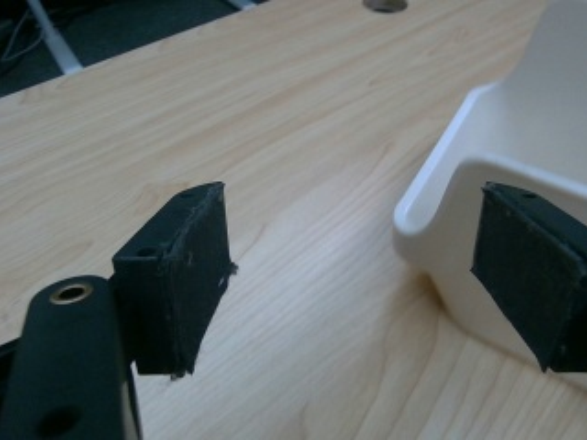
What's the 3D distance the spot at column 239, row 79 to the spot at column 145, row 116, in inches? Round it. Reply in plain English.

roughly 3 inches

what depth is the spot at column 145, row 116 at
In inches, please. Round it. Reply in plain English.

Roughly 13 inches.

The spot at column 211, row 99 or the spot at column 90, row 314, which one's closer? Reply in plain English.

That's the spot at column 90, row 314.

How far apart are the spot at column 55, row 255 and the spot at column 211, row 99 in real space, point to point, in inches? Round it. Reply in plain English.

The distance is about 7 inches.

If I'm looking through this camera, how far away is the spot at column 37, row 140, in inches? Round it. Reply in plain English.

Estimated at 12 inches.

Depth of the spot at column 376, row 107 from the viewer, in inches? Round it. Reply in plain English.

Maybe 12 inches.

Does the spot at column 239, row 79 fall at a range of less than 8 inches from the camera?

No.

